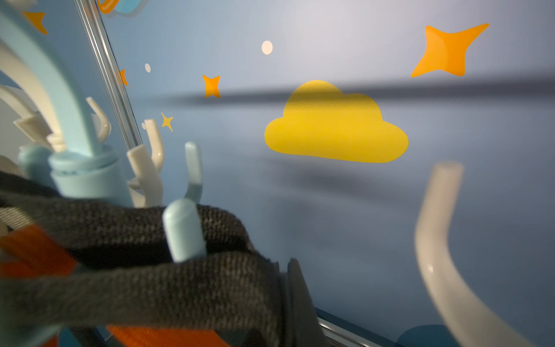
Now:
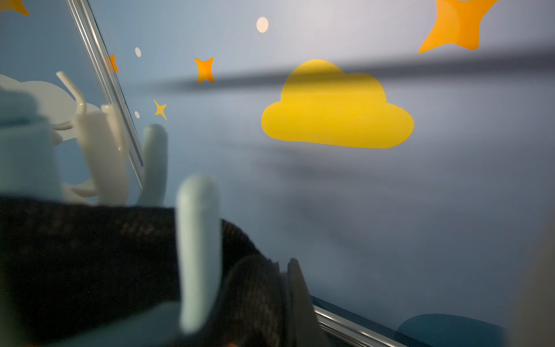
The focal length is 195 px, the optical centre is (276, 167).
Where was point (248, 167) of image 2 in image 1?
[251, 178]
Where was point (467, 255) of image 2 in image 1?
[462, 266]
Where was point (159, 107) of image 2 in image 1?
[166, 119]
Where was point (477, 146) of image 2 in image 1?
[468, 163]
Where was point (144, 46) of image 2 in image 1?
[155, 63]
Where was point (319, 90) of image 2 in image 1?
[320, 108]
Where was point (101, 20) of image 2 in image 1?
[113, 38]
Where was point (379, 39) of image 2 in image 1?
[375, 63]
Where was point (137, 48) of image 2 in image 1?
[147, 63]
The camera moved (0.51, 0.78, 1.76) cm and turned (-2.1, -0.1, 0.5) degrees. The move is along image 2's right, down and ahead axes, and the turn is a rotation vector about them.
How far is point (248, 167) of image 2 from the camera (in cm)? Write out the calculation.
In image 1: (251, 178)
Lens distortion: small
With the camera's turn undone = (251, 178) rotated by (2.1, 0.1, -0.5) degrees = (251, 171)
Parallax in y = 171 - 167 = 4 px, too small to triangulate
Estimated depth ≈ 45.5 cm
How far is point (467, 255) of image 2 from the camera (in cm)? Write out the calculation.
In image 1: (462, 266)
Lens distortion: small, but non-square pixels can throw off triangulation
Estimated depth ≈ 32.1 cm
